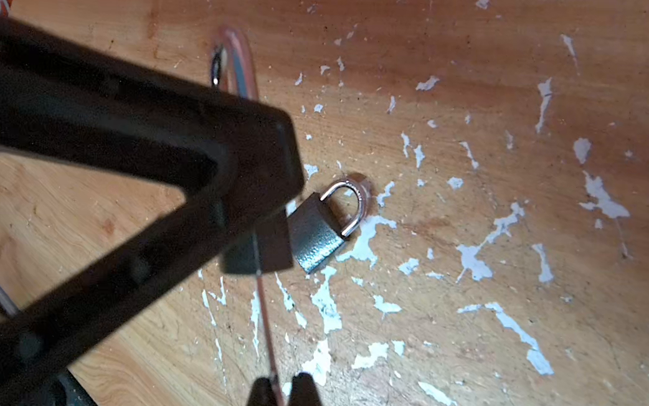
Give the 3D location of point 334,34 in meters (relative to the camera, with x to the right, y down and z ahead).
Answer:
(0.006, -0.096, 0.248)

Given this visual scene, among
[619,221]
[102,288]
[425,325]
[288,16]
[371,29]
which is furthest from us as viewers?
[288,16]

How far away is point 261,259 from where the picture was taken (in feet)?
0.249

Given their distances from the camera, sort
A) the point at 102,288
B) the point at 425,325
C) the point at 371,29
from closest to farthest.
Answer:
1. the point at 102,288
2. the point at 425,325
3. the point at 371,29

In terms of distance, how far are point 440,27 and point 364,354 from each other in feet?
0.529

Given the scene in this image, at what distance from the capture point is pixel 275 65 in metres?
0.268

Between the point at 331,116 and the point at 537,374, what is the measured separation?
15.0 centimetres

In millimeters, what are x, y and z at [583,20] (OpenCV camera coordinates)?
(112, -75, 187)

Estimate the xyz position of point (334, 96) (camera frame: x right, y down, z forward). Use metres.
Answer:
(0.005, -0.059, 0.244)

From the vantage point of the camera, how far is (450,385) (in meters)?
0.203

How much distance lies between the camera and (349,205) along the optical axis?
0.233 meters

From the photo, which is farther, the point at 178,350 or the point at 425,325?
the point at 178,350

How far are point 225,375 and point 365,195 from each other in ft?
0.454

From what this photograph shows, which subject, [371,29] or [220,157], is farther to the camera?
[371,29]

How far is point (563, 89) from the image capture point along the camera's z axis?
189 millimetres

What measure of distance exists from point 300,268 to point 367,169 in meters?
0.066

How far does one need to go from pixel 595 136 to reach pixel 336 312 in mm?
142

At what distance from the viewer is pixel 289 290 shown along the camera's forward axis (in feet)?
0.812

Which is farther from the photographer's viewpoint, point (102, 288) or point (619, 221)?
point (619, 221)

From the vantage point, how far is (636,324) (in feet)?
0.567

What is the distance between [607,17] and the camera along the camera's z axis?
0.183 m

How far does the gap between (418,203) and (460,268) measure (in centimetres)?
3.4

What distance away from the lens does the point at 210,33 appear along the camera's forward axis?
0.987 feet
